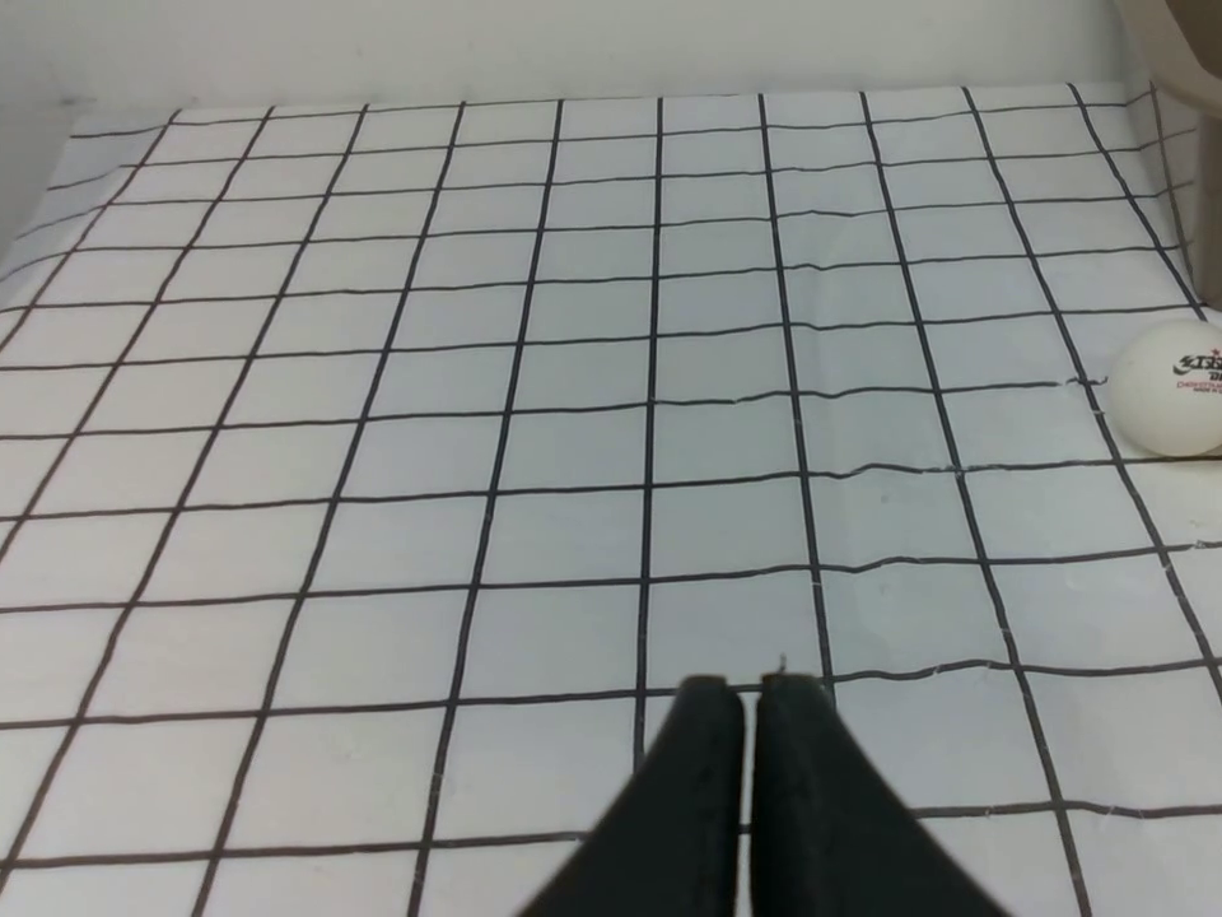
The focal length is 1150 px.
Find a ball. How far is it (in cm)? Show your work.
Location: (1184, 377)
Edge pixels: (1180, 320), (1180, 455)
Apparent size = 455 - 320 = 135 px
True size: about 3.9 cm
Depth = focal length * true size / apparent size = 1150 * 3.9 / 135 = 33.2 cm
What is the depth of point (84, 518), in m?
0.339
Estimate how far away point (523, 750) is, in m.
0.272
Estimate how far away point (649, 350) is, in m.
0.394
